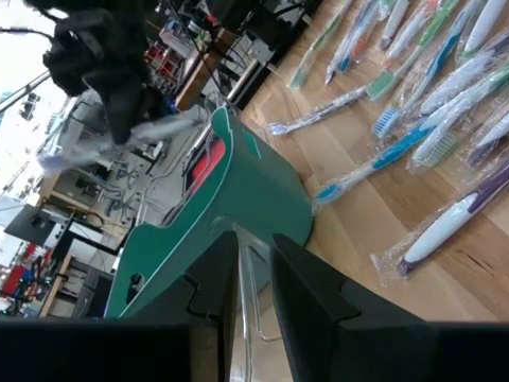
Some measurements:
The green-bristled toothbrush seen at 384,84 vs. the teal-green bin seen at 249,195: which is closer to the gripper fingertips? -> teal-green bin
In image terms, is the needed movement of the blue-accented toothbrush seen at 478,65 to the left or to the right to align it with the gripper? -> left
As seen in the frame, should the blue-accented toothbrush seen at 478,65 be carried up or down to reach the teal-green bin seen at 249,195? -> down
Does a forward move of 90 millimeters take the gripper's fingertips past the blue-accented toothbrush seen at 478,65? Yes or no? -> no
